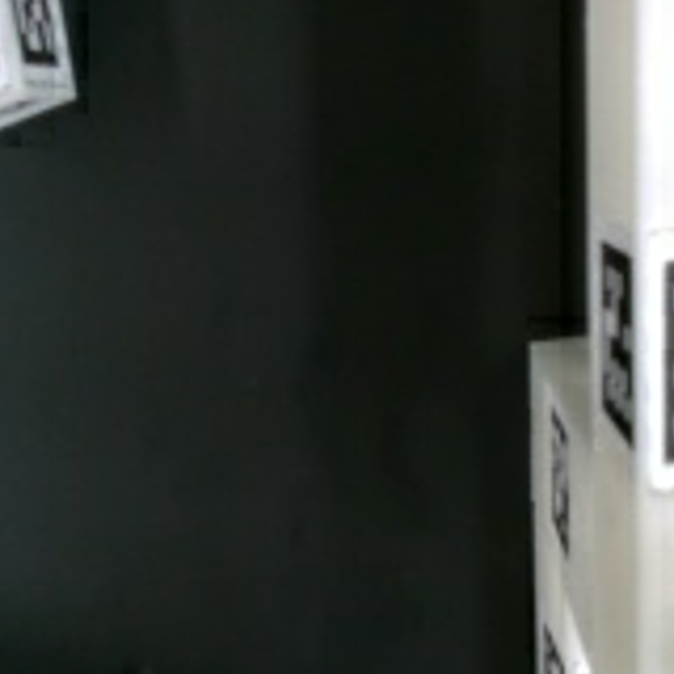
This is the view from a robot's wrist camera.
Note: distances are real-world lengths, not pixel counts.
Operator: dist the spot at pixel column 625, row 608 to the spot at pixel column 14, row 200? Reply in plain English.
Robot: The Euclidean distance from the spot at pixel column 625, row 608 to the spot at pixel column 14, row 200 measures 19 cm.
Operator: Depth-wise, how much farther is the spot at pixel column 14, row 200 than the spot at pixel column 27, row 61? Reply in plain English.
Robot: The spot at pixel column 14, row 200 is farther from the camera than the spot at pixel column 27, row 61 by 3 cm.
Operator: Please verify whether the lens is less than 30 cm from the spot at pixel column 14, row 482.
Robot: Yes.
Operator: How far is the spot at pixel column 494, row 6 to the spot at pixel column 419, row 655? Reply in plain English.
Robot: The distance of the spot at pixel column 494, row 6 from the spot at pixel column 419, row 655 is about 12 cm.
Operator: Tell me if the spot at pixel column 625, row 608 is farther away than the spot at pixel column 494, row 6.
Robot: No.
